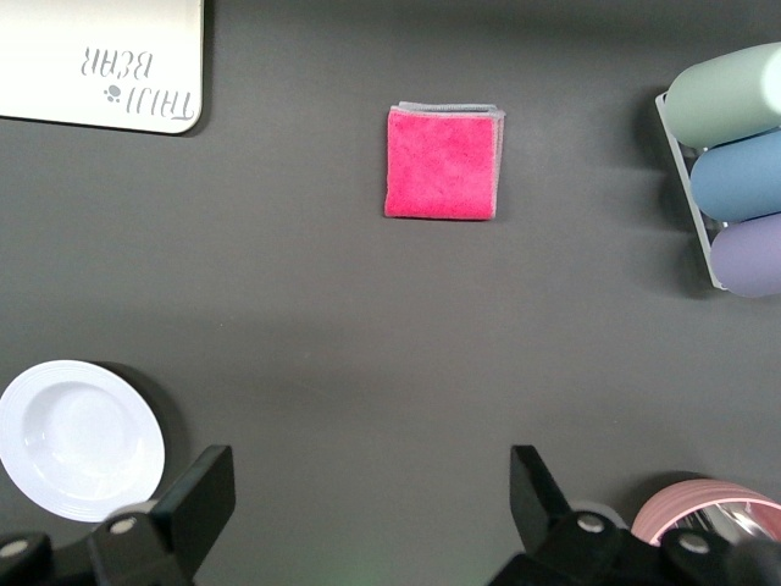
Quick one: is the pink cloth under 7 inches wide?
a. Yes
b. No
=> a
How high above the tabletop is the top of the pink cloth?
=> 0.7 inches
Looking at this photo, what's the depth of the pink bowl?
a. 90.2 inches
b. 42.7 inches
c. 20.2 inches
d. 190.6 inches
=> c
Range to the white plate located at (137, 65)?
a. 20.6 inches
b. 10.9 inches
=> a
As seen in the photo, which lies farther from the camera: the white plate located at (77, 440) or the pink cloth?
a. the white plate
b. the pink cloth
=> a
